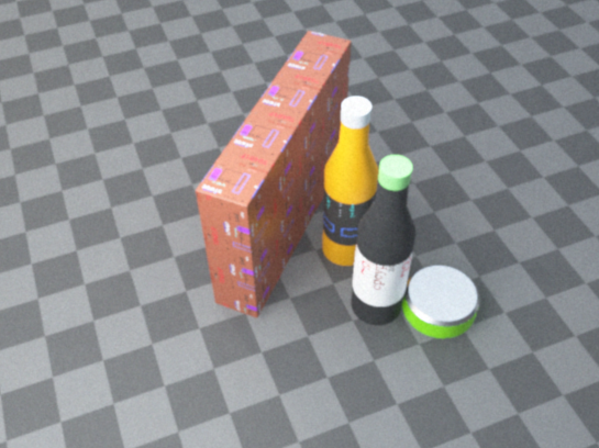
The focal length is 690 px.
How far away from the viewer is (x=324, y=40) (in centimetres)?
83.2

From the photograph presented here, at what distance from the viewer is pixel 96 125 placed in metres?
1.033

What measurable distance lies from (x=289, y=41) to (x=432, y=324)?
60.3 cm

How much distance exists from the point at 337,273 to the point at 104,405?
12.27 inches

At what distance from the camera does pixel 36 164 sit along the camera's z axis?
38.60 inches

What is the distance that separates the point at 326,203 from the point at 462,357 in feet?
0.757

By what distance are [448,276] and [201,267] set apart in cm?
30.1

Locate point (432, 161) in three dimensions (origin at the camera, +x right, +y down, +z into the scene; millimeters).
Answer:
(188, -88, 978)

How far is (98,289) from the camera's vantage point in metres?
0.839

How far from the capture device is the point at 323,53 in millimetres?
815

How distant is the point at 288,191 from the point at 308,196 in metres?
0.089

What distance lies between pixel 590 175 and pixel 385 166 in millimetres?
449

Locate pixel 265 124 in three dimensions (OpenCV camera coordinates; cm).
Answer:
(-3.6, -10.6, 73.5)

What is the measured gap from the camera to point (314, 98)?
0.763 metres

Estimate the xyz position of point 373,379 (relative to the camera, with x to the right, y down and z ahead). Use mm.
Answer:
(81, 171, 759)

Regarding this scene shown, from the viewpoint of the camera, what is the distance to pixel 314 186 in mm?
876

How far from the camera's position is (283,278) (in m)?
0.848

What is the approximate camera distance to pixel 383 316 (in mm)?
790
